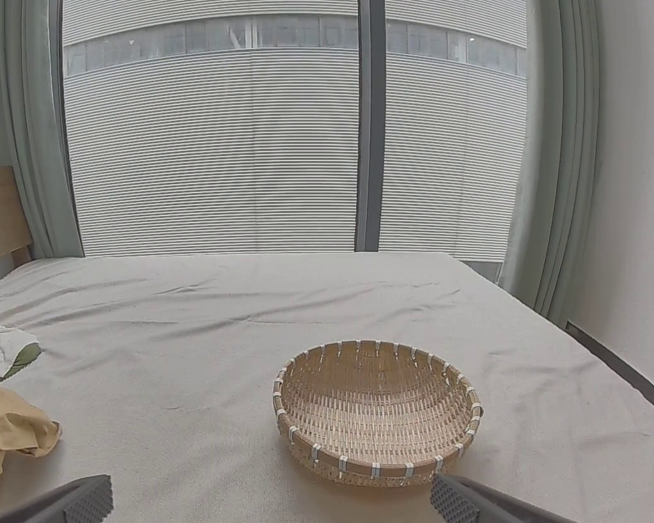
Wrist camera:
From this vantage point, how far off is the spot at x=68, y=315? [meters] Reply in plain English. Along the camera's viewing axis, the spot at x=68, y=315 is 0.708 m out.
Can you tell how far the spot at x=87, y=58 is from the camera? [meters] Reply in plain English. The distance between the lens and the spot at x=87, y=58 is 1.188 m.
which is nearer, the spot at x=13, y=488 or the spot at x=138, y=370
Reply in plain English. Of the spot at x=13, y=488 and the spot at x=138, y=370, the lower depth value goes to the spot at x=13, y=488.
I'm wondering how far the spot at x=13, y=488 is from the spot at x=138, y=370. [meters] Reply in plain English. The distance from the spot at x=138, y=370 to the spot at x=13, y=488 is 0.302 m.
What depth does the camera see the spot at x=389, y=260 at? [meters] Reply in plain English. The spot at x=389, y=260 has a depth from the camera of 1.315 m.
